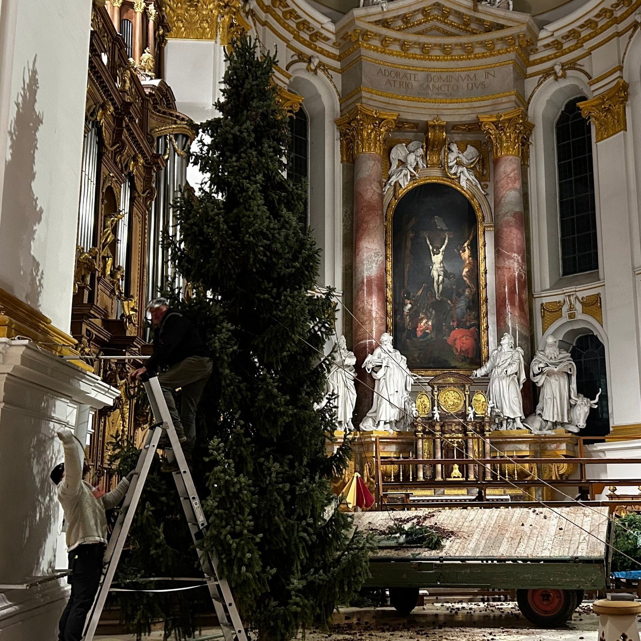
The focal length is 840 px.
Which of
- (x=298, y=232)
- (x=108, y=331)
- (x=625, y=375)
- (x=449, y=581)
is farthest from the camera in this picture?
(x=625, y=375)

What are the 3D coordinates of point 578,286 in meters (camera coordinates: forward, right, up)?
(19.84, 6.13, 0.80)

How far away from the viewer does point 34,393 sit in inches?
167

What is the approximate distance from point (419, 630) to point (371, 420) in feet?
36.8

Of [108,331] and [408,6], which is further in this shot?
[408,6]

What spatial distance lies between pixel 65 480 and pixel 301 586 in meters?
1.48

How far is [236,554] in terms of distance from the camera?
450cm

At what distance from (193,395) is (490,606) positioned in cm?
586

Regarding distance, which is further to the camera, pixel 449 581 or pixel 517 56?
pixel 517 56

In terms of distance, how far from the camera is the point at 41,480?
4441 millimetres

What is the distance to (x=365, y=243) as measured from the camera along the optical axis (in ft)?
66.1

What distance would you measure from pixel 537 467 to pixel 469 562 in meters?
10.7

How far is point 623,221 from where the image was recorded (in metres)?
19.0

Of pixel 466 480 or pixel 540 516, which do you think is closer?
pixel 540 516

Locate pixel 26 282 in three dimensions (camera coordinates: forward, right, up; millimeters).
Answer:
(4602, -1620, 207)

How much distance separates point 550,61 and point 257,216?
60.2ft

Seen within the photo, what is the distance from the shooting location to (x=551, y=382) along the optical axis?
1881 cm

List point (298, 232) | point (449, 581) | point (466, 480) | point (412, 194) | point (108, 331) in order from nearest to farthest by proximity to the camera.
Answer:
point (298, 232) < point (449, 581) < point (108, 331) < point (466, 480) < point (412, 194)

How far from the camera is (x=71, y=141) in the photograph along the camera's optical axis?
5.38 meters

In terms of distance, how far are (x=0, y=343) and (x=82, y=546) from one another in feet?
4.01

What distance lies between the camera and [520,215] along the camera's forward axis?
66.5ft

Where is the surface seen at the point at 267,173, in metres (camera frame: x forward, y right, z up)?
(5.55, -0.35, 0.98)

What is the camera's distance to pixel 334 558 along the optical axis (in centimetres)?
511
